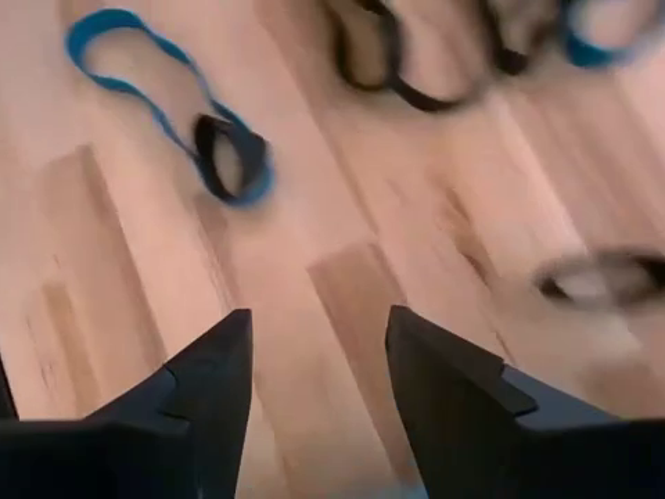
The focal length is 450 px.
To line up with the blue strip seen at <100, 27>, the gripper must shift left.
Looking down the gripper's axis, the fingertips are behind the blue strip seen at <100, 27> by 8 in.
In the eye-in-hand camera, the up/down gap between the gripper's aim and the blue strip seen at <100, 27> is 3 in up.
